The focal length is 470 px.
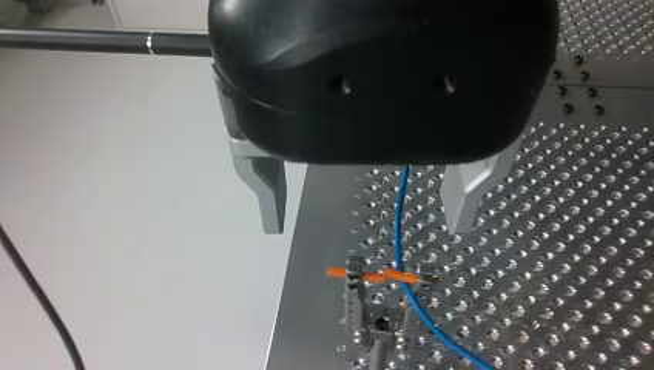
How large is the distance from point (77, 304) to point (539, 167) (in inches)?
37.84

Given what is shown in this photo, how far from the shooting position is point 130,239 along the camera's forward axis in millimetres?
1099

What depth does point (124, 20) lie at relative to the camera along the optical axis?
184.0cm

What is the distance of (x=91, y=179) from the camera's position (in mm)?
1236

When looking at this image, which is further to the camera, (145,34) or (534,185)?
(145,34)

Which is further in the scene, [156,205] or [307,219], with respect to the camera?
[156,205]

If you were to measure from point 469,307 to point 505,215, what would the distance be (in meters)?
0.10

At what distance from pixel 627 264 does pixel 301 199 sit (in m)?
0.27

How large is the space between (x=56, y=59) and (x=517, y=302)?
1858 mm

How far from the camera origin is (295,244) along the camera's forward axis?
1.259 ft

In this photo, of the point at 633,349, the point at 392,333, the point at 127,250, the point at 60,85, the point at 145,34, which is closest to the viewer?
the point at 392,333

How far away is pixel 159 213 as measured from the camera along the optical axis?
114.6cm

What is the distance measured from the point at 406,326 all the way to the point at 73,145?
1420 mm

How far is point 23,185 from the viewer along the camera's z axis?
48.88 inches

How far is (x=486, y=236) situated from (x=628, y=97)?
0.840 ft

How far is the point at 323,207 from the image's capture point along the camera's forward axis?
1.339ft

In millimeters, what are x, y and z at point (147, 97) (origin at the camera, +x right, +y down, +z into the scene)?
(-595, -327, 1513)

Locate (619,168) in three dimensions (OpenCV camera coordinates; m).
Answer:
(0.261, -0.028, 0.428)

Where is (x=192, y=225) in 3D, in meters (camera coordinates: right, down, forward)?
(-0.333, 0.062, 1.113)

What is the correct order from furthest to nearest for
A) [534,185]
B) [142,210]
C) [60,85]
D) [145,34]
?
1. [60,85]
2. [142,210]
3. [145,34]
4. [534,185]

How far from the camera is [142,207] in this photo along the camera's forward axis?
1161 millimetres

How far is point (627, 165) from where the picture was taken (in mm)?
434

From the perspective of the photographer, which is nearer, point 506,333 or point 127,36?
point 506,333
